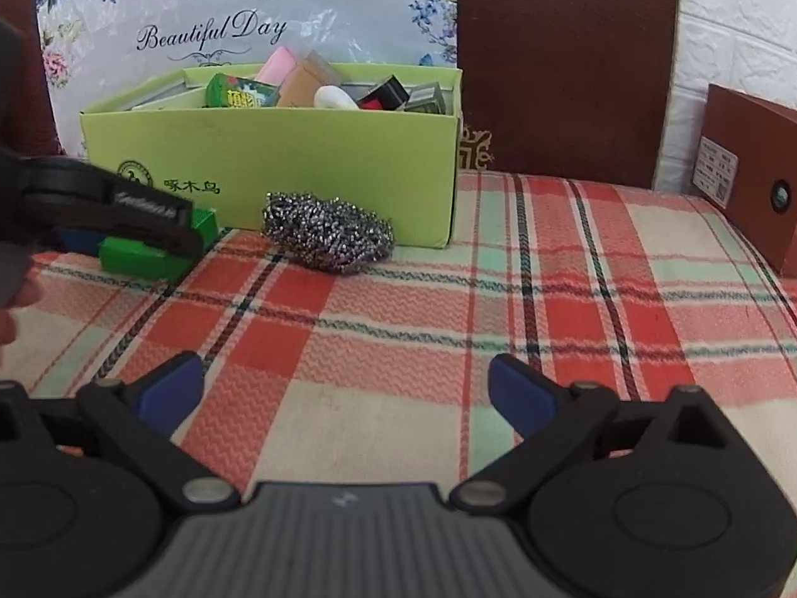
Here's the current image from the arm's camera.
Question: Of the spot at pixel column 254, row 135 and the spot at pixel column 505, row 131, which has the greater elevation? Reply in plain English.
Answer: The one that's higher is the spot at pixel column 254, row 135.

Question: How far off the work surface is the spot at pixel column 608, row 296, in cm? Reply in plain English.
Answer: Relative to the work surface, the height of the spot at pixel column 608, row 296 is 0.0 cm.

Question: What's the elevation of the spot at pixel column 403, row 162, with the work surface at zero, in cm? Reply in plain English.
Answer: The spot at pixel column 403, row 162 is 5.7 cm above the work surface.

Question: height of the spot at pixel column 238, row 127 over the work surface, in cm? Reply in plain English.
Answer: Measured up from the work surface, the spot at pixel column 238, row 127 is at 7.4 cm.

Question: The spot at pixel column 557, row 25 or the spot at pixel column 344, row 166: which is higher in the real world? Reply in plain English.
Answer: Of the spot at pixel column 557, row 25 and the spot at pixel column 344, row 166, the spot at pixel column 557, row 25 is higher.

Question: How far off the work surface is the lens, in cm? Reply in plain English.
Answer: The lens's height over the work surface is 16.2 cm.

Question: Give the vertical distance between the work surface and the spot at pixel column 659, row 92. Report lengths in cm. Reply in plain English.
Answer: The spot at pixel column 659, row 92 is 8.7 cm above the work surface.

